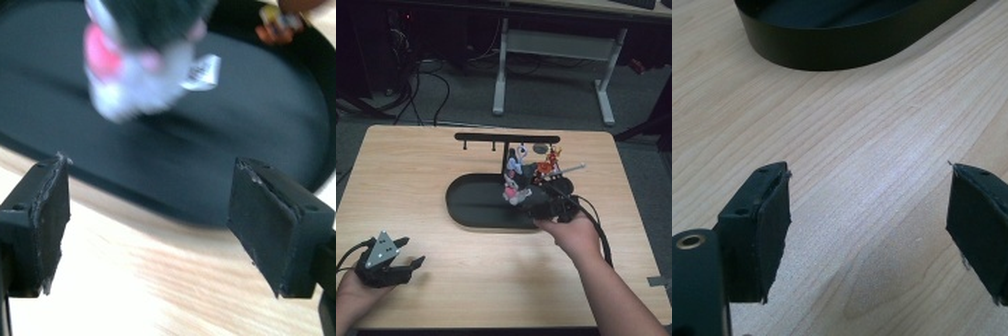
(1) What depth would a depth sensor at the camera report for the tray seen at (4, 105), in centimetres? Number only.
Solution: 22.7
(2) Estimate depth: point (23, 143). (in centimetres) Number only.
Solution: 21.8
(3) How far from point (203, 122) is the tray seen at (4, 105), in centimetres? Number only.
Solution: 15.5
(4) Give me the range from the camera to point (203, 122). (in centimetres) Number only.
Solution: 21.7
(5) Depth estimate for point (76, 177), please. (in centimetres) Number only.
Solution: 21.0
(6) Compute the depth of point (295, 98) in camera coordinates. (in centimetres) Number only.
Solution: 21.8
